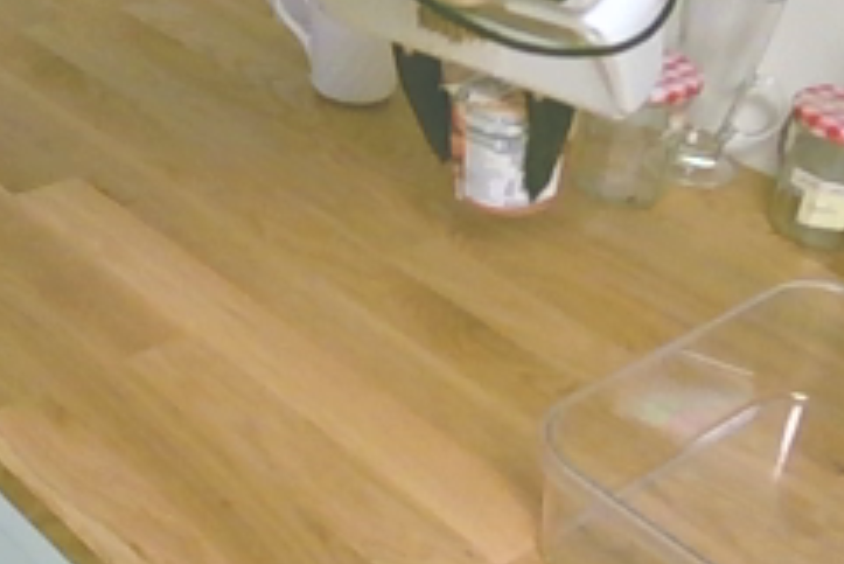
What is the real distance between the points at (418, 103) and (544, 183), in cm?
8.6
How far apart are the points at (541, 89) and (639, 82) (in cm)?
6.4
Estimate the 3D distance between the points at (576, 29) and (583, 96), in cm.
3.9
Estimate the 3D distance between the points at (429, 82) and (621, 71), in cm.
14.3
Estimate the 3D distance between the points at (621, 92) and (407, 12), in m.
0.127
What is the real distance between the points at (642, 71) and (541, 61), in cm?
5.3
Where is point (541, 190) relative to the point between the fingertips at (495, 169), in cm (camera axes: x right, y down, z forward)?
2.3, 1.8, -3.0
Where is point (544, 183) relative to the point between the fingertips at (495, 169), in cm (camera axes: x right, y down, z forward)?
2.5, 1.4, -3.1
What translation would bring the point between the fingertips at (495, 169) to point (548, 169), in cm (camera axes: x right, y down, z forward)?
2.6, 0.7, -4.1
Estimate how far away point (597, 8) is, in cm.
63.5
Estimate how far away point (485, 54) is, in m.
0.713
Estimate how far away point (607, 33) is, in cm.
64.1
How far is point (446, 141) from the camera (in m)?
0.816
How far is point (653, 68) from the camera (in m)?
0.678
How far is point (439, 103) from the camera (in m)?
0.788
